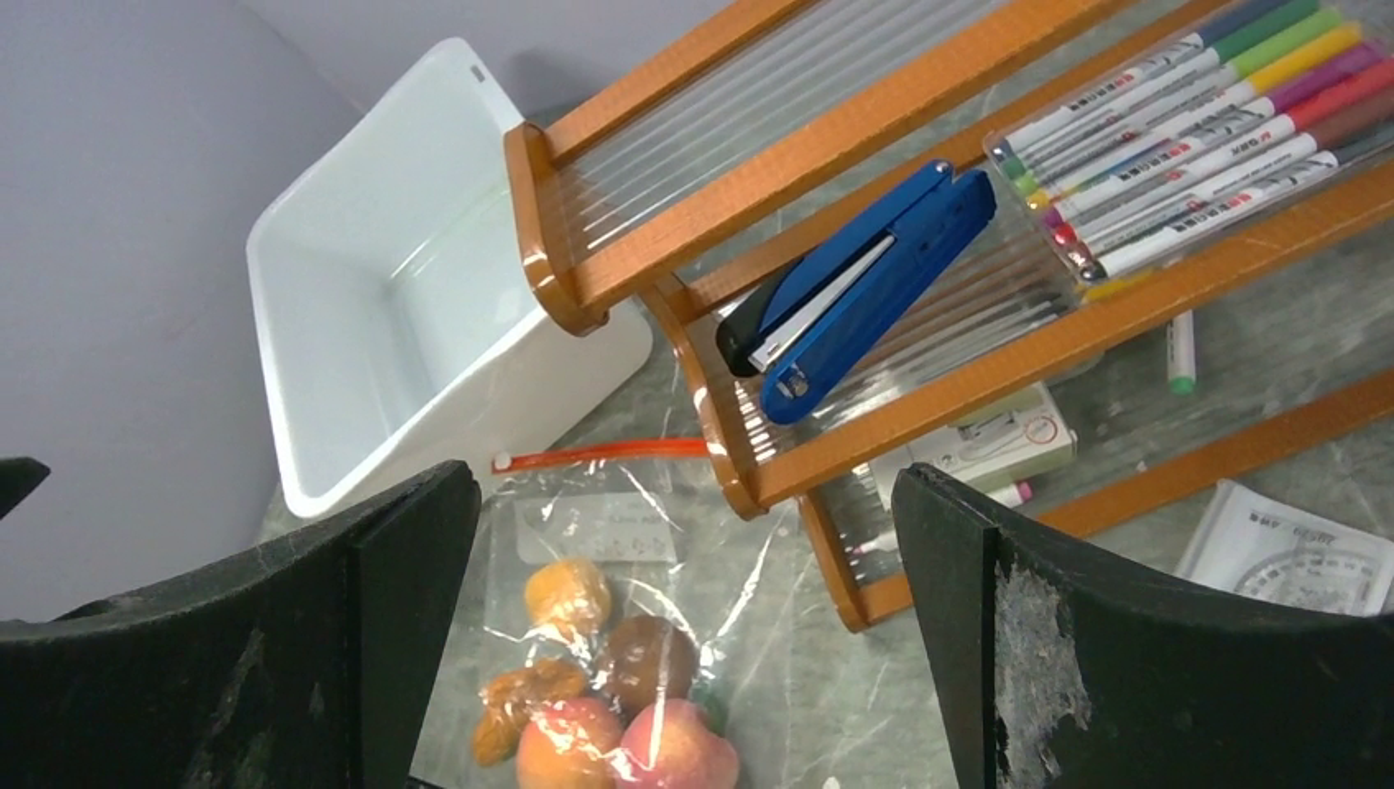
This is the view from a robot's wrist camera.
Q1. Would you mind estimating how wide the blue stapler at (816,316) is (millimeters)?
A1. 52 millimeters

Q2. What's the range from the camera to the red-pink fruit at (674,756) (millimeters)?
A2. Estimated at 408 millimeters.

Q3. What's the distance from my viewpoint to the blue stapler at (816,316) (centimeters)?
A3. Roughly 35.1 centimeters.

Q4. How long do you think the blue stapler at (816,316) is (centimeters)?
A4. Around 13.2 centimeters, longest side.

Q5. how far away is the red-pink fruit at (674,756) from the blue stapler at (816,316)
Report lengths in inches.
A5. 10.4 inches

